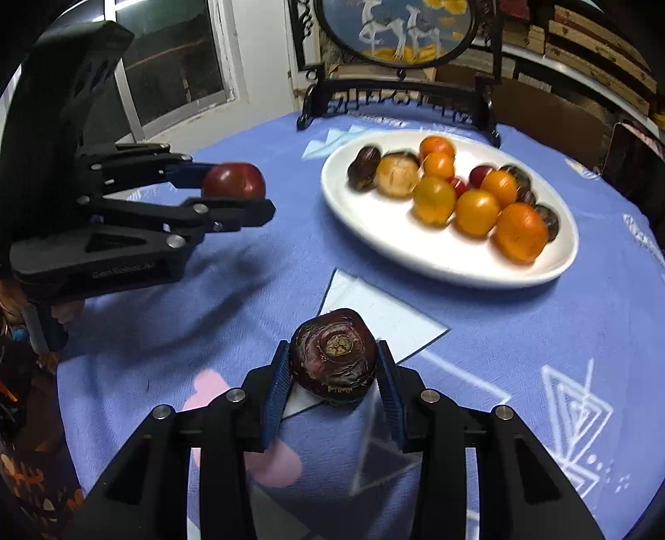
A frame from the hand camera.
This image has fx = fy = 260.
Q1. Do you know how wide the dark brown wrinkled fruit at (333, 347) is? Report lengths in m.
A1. 0.039 metres

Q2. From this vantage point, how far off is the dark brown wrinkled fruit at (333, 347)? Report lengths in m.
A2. 0.108 metres

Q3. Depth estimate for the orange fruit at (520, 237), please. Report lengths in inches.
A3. 5.8 inches

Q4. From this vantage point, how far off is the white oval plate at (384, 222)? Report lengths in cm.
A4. 20.7 centimetres

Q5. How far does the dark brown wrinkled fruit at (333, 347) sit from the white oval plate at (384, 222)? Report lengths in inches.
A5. 5.2 inches

